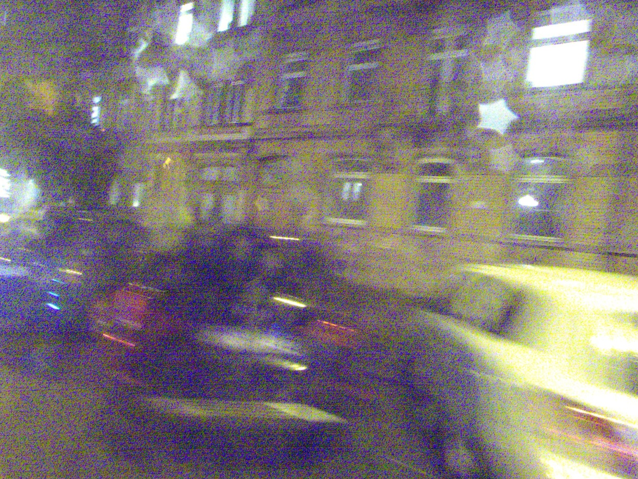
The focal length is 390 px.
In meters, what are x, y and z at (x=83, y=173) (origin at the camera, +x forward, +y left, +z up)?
(17.08, 10.26, 2.75)

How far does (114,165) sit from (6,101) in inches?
516

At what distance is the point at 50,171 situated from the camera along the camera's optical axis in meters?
16.9

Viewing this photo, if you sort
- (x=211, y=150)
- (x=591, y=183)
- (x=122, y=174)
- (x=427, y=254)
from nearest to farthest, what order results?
1. (x=591, y=183)
2. (x=427, y=254)
3. (x=211, y=150)
4. (x=122, y=174)

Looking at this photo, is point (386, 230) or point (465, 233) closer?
point (465, 233)

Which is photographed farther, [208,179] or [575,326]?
[208,179]

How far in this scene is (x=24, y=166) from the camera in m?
15.8

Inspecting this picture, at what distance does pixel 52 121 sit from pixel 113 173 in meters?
3.72

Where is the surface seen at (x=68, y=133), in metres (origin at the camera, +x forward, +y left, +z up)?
(16.88, 10.80, 4.39)

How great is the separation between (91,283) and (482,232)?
9.38 metres

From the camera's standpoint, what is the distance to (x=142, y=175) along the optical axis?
18556 mm

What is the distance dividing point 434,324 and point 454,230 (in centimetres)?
790

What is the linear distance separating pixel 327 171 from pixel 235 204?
13.4 feet

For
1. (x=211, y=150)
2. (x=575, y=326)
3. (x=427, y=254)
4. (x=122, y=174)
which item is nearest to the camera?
(x=575, y=326)

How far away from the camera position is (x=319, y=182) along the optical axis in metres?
13.3

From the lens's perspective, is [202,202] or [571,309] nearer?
[571,309]

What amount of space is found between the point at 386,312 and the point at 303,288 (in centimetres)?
583

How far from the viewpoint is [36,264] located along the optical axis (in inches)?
166

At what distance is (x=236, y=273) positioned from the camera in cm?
270

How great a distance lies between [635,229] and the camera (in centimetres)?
891

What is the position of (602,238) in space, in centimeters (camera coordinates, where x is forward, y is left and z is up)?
(930, -661, 2)

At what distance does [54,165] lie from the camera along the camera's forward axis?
16146 mm

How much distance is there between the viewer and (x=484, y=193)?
419 inches
